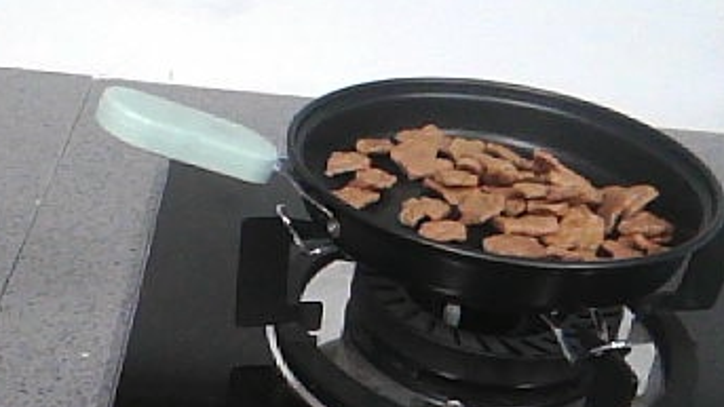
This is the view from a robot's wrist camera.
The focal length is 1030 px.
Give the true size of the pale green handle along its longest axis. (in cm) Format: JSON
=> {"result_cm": 6}
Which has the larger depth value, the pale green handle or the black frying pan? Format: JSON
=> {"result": "black frying pan"}
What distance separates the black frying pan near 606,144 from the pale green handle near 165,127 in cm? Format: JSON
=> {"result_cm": 21}
